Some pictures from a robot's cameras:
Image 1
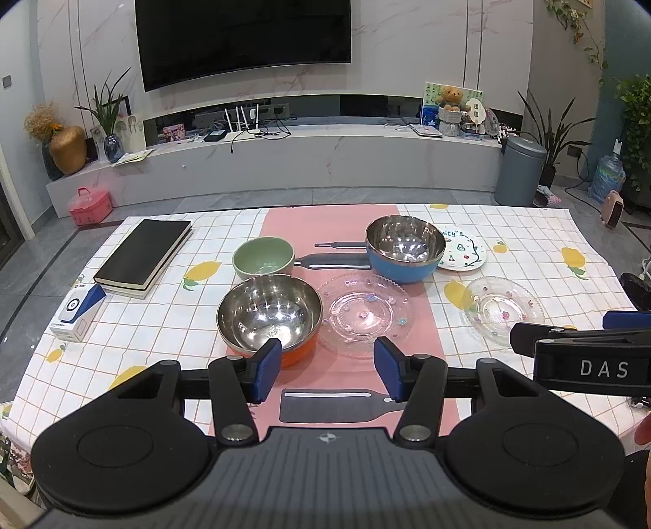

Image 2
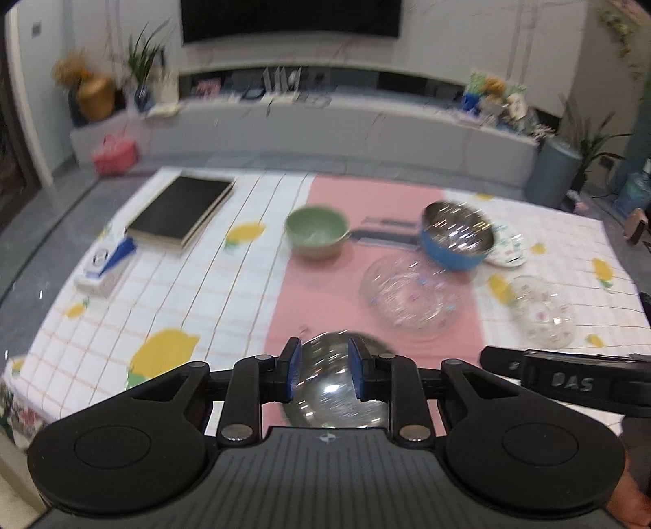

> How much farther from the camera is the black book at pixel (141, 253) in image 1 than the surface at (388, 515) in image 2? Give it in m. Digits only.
0.484
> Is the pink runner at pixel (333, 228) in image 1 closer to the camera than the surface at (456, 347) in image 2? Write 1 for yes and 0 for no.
0
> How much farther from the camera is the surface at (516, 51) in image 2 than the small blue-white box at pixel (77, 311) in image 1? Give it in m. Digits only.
0.731
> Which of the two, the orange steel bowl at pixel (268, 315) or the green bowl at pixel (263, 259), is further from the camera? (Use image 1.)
green bowl
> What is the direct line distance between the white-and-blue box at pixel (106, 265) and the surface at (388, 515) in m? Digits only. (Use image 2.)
0.538
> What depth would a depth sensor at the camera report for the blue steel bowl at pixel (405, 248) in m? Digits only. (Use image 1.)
0.480
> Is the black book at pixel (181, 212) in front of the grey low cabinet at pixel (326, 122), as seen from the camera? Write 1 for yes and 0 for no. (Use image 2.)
1
